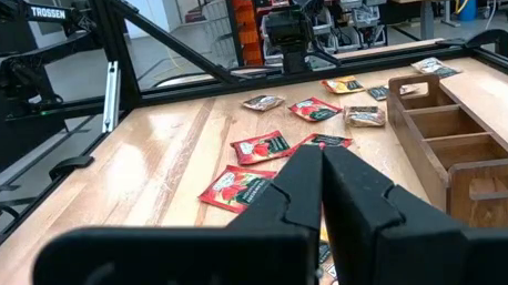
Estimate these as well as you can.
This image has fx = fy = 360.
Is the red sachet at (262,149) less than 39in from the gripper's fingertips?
yes
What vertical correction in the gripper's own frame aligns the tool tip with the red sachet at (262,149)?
7.6in down
